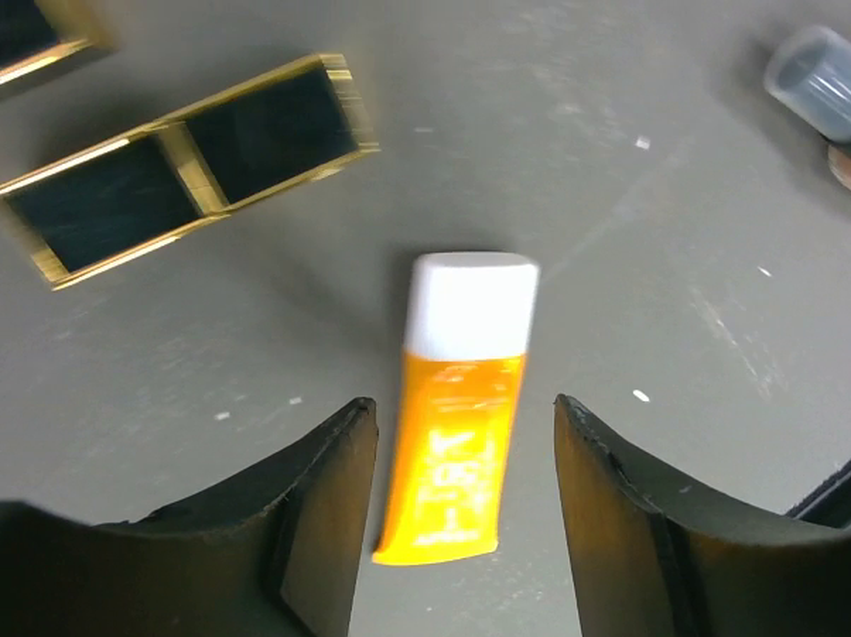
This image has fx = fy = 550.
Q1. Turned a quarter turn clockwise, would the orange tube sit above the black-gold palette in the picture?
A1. no

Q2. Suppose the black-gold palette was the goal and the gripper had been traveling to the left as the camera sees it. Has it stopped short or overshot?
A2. stopped short

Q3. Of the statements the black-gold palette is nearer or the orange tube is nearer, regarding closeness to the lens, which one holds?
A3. the black-gold palette is nearer

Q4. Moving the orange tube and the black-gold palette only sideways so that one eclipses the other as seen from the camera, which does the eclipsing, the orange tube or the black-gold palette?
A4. the black-gold palette

